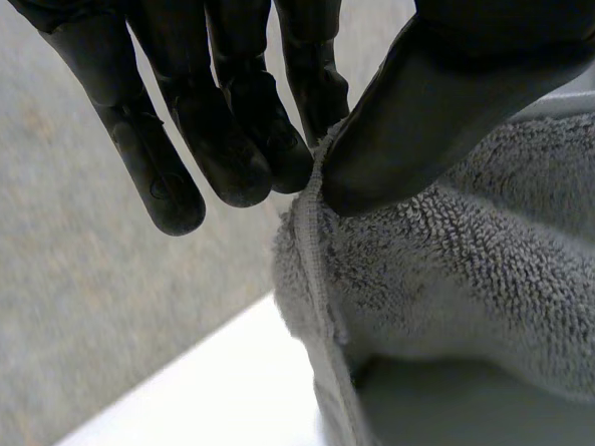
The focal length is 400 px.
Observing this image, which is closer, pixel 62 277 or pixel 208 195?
pixel 62 277

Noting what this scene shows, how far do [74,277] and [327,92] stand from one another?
54.6 cm

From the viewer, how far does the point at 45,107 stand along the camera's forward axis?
54.9cm

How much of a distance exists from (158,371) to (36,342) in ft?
0.573

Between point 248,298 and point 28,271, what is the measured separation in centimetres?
32.6

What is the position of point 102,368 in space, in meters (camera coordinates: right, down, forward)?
(-0.289, 0.216, 0.575)

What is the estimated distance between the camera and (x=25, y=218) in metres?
0.536

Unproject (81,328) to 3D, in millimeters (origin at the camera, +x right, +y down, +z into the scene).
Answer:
(-314, 153, 564)

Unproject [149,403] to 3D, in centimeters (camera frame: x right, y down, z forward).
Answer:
(-20.7, 25.2, 54.0)

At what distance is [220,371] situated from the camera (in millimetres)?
532

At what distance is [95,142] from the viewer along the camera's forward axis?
0.576 m

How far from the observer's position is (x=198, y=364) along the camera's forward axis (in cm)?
57.6

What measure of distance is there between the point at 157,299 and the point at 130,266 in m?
0.066

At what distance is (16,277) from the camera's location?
53.0 cm

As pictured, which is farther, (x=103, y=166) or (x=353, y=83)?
(x=353, y=83)

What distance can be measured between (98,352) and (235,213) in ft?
0.971

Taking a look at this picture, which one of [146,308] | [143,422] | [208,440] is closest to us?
[208,440]

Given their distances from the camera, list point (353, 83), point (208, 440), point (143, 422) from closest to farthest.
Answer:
point (208, 440)
point (143, 422)
point (353, 83)

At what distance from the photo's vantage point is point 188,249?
2.077 ft

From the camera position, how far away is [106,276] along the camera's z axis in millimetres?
580

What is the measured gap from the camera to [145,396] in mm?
559

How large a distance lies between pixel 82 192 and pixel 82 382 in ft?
0.909
